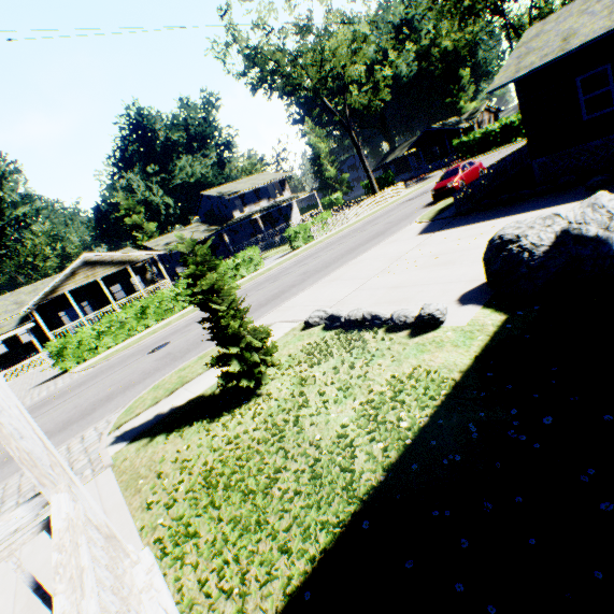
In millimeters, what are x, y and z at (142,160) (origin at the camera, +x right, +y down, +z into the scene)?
(-28759, -25739, 60807)

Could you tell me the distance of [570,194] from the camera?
38.2 feet

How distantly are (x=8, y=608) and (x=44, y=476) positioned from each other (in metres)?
4.08

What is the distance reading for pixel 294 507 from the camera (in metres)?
4.30

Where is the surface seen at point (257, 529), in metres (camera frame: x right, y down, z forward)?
(-0.59, 2.67, 4.23)

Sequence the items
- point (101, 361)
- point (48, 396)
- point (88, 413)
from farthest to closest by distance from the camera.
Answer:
point (101, 361)
point (48, 396)
point (88, 413)

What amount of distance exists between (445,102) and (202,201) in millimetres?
59547

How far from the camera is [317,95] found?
32798 mm

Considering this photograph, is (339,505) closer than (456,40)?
Yes

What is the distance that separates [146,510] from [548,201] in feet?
47.9

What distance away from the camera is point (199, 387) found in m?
9.21

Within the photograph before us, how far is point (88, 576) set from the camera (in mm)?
2062

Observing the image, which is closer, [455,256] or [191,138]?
[455,256]

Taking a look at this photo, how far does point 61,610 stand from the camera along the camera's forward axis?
1.64 metres

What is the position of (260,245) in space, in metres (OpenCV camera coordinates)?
(-5.55, -7.51, 41.89)

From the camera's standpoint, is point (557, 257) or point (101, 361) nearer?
point (557, 257)

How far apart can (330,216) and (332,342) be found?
83.0 ft

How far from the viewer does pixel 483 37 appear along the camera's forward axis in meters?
72.3

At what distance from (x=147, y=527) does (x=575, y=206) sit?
30.4ft

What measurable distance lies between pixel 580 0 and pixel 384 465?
2178 cm

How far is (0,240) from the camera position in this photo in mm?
56985

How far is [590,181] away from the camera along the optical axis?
35.7 ft

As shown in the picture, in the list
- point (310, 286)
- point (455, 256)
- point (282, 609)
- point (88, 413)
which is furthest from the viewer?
point (310, 286)
